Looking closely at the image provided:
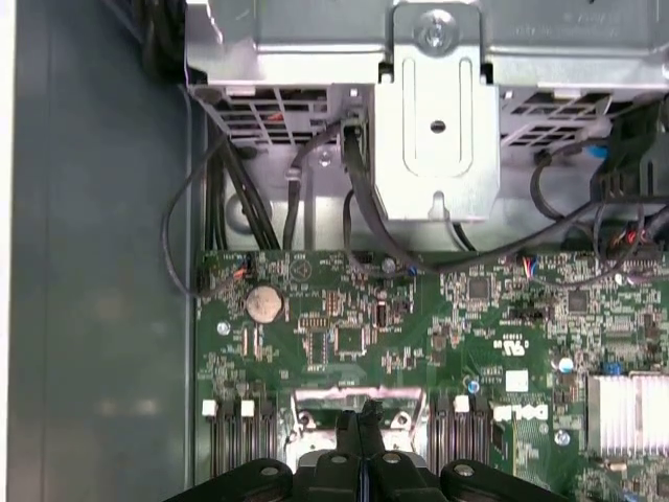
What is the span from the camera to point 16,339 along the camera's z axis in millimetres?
107

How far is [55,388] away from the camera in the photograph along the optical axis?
12.1 cm

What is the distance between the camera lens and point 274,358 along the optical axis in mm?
239

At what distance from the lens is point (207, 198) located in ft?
0.83

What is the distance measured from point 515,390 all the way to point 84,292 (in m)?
0.23

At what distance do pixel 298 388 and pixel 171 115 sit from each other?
163 millimetres

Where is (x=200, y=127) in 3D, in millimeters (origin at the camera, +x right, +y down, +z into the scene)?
(-77, -75, 240)

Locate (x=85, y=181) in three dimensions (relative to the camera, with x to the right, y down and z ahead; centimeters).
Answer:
(-8.4, -2.5, 13.8)

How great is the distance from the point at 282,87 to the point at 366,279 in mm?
117

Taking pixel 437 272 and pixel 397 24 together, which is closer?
pixel 397 24

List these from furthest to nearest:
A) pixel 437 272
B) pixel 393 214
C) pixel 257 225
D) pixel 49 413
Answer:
1. pixel 257 225
2. pixel 437 272
3. pixel 393 214
4. pixel 49 413

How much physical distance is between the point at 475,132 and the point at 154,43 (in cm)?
13.0

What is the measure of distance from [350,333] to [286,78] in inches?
5.54

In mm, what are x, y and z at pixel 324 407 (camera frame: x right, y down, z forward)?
(-5, 87, 238)

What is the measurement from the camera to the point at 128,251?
16.6 centimetres

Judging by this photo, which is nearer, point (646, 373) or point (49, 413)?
point (49, 413)

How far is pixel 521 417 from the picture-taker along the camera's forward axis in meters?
0.24

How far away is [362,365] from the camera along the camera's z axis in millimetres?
239

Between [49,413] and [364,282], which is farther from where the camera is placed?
[364,282]

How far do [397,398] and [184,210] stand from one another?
6.32 inches

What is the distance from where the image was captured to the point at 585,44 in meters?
0.16

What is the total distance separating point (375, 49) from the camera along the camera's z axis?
0.16 metres

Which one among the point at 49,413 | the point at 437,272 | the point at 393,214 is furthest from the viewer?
the point at 437,272
